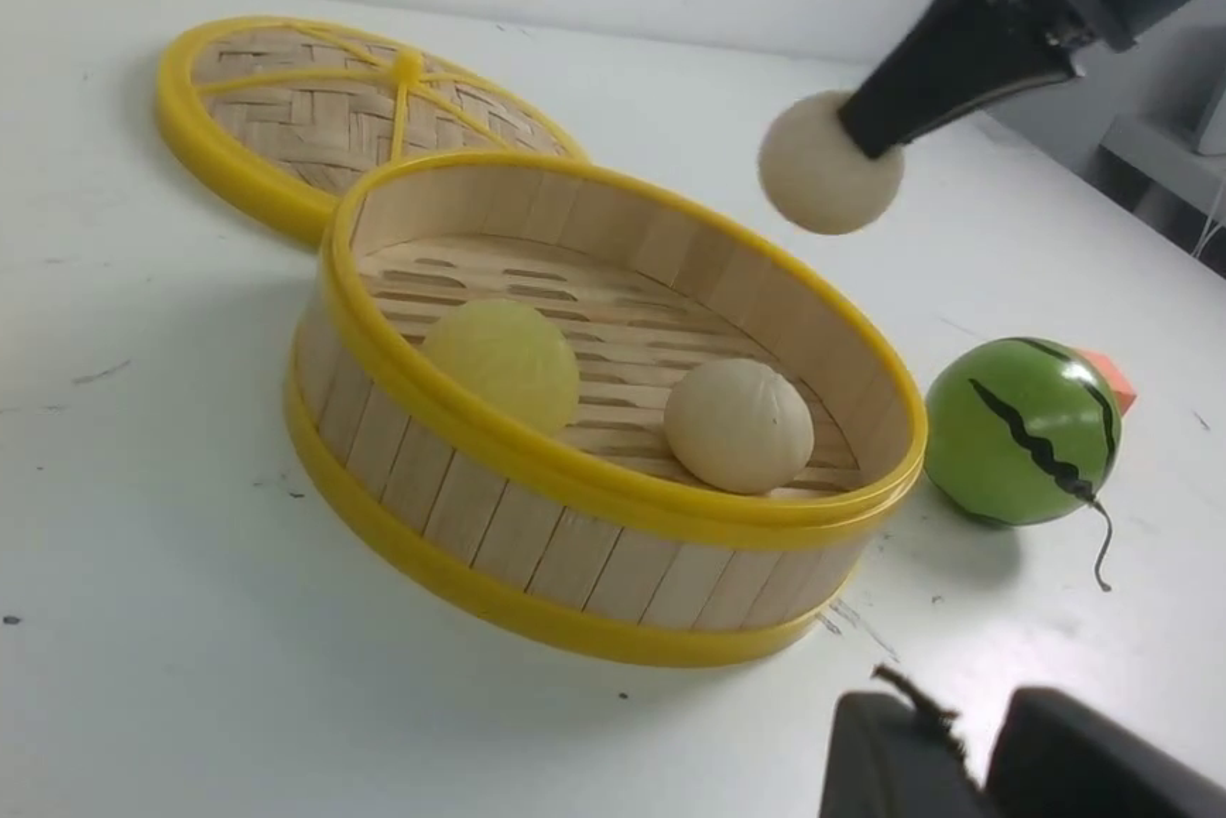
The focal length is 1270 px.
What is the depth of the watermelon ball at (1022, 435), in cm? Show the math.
Actual span: about 7.4 cm
Edge pixels: (1021, 525), (1025, 338)
Apparent span = sqrt((1025 - 1021)^2 + (525 - 338)^2) = 187 px
Distance = focal length * actual span / apparent span = 1270 * 7.4 / 187 = 50.3 cm
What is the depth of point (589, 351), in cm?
48.3
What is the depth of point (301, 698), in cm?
34.6
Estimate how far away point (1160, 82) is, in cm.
133.7
